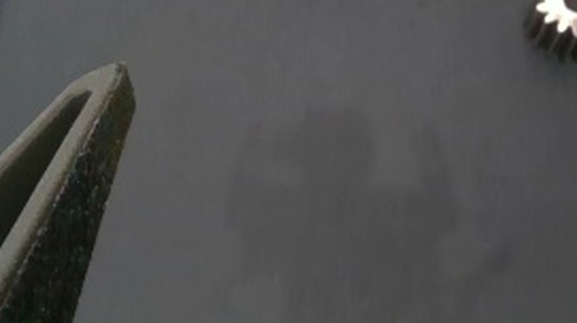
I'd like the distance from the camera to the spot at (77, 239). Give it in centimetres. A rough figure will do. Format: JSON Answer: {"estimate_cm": 10}
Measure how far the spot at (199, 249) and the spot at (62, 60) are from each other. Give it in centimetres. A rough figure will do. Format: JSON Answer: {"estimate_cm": 16}
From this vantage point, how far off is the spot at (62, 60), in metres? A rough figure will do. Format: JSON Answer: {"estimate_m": 0.45}
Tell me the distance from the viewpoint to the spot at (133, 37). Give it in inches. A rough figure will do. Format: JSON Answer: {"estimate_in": 18}
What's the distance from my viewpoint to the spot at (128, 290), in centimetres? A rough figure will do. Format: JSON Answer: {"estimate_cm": 39}
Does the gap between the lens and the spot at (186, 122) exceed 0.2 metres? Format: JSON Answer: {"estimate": true}
